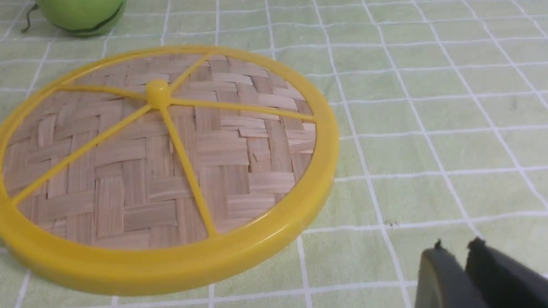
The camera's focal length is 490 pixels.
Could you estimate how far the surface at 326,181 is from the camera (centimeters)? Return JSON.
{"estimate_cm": 27.9}
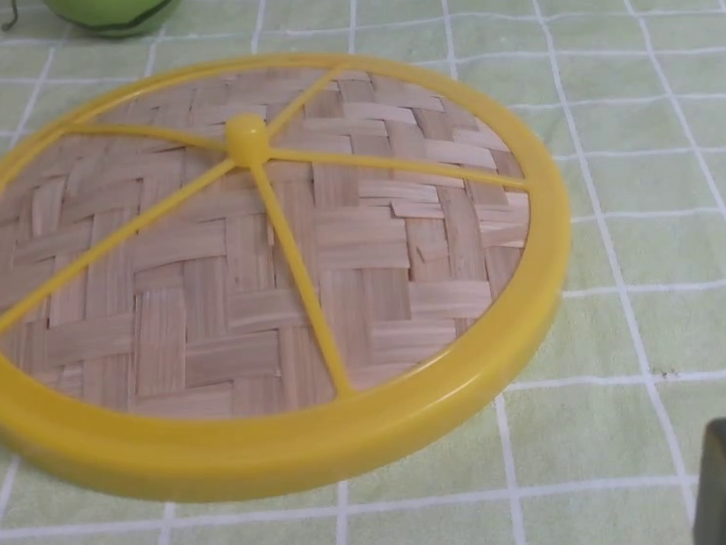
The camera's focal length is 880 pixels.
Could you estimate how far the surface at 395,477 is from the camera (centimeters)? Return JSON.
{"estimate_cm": 25.1}
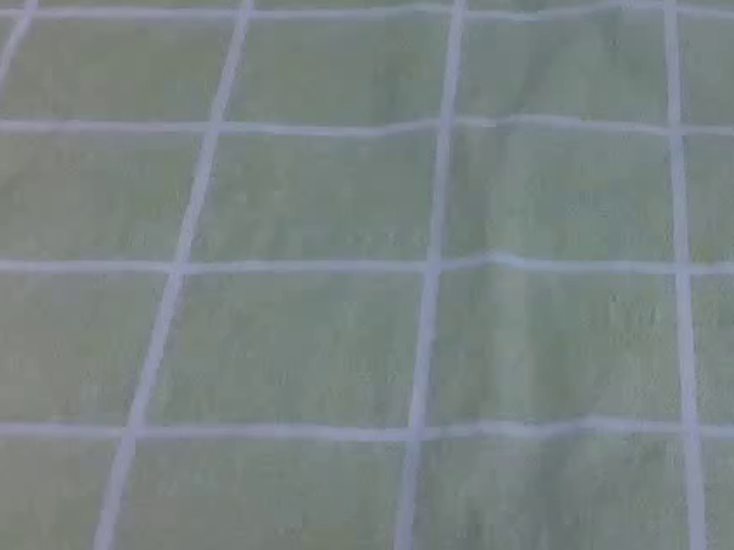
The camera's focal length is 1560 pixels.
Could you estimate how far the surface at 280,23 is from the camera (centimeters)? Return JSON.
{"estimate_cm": 36.7}
